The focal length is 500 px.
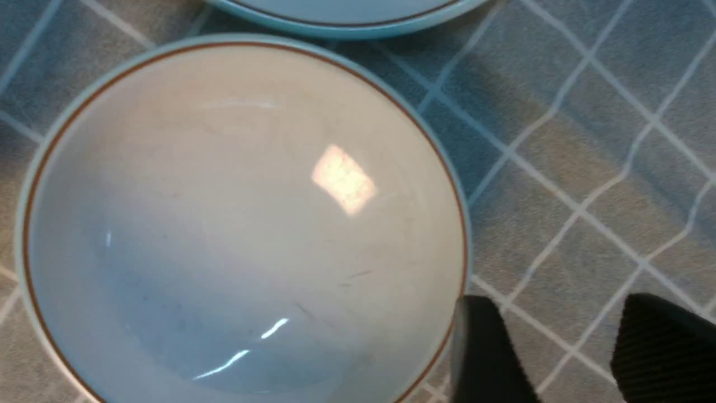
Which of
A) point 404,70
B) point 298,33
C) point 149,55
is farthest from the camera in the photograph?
point 404,70

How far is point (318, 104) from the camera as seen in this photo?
16.1cm

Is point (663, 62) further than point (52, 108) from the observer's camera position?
Yes

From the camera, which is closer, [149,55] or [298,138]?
[149,55]

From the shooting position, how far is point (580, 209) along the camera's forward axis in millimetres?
205

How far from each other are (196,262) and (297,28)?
8.9cm

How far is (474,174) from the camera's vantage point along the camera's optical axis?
0.20m

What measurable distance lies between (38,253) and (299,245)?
0.08 meters

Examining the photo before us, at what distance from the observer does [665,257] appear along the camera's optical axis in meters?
0.22

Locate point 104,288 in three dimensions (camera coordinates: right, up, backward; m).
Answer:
(-0.087, -0.027, -0.172)

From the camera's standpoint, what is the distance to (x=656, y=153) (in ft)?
0.67

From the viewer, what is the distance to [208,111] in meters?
0.16

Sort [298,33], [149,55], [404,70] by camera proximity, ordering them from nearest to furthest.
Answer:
[149,55], [298,33], [404,70]

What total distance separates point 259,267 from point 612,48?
0.515 ft

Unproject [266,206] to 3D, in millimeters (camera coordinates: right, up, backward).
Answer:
(-34, 1, -181)

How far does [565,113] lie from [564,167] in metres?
0.02

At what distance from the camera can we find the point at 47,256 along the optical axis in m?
0.16

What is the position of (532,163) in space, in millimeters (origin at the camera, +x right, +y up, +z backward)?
(68, 17, -198)

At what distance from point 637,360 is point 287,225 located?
0.394 ft

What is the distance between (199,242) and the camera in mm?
181

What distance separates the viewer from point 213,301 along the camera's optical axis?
0.19 meters

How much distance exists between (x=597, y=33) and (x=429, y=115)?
0.233 ft
